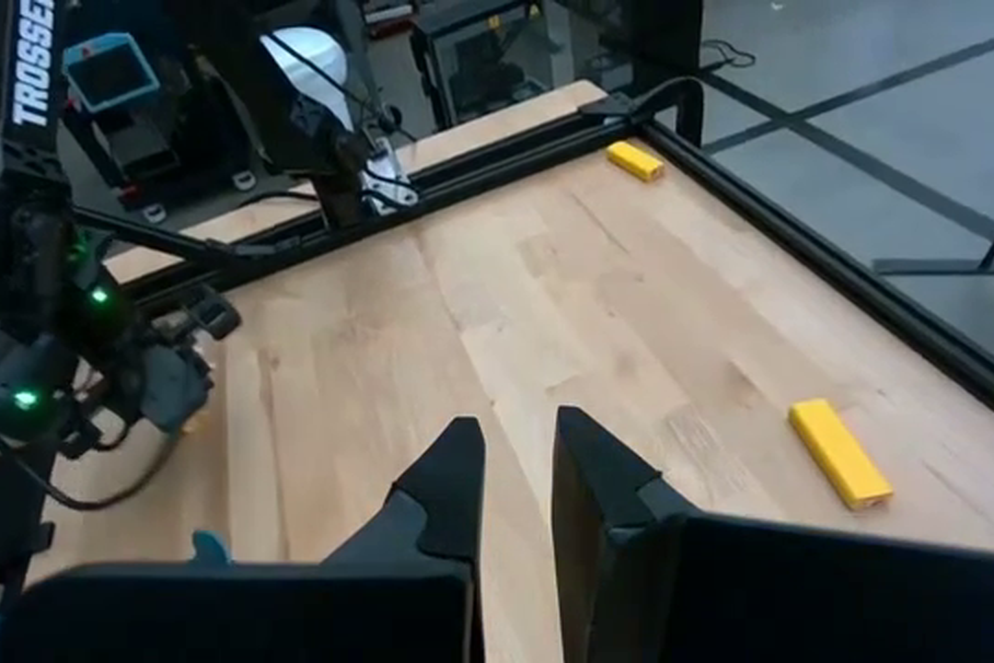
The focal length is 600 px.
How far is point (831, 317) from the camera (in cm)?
47.3
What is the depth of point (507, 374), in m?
0.517
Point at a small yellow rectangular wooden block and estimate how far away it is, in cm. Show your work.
Pixel: (860, 485)
Edges: (800, 402), (874, 503)
Size in the image = sqrt((874 - 800)^2 + (503 - 402)^2) = 125 px
Actual size ≈ 7.6 cm
Distance from the camera = focal length * actual size / size in the image = 600 * 7.6 / 125 = 36.5 cm
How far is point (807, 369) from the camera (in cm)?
44.6
